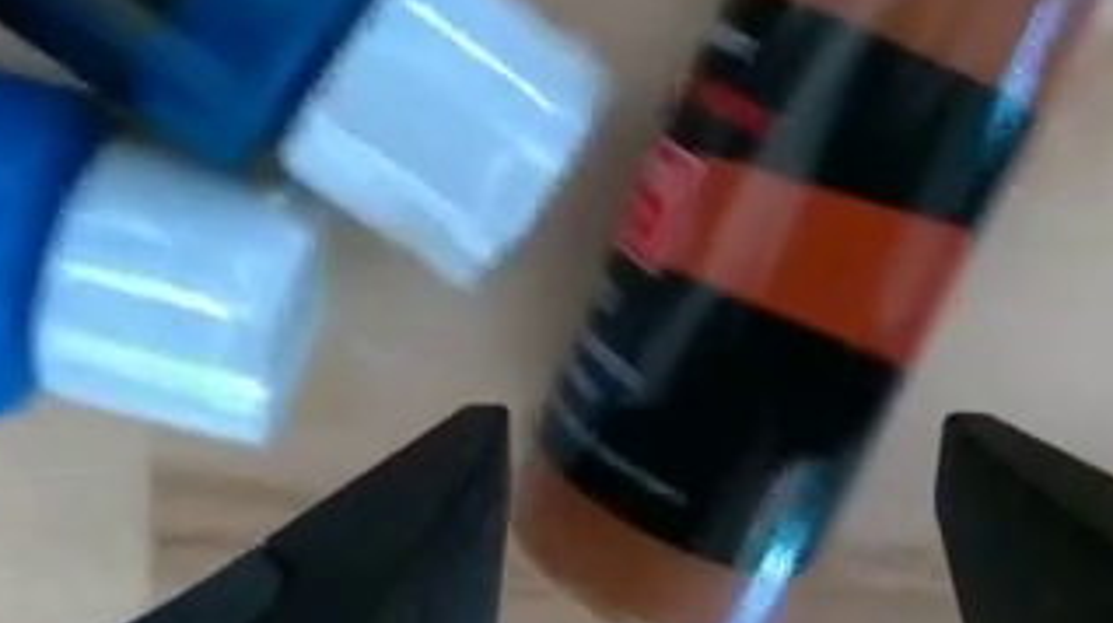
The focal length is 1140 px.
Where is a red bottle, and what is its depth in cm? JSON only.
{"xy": [813, 225], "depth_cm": 10.5}
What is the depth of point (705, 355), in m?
0.108
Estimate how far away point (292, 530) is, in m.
0.077
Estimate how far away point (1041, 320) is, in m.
0.139
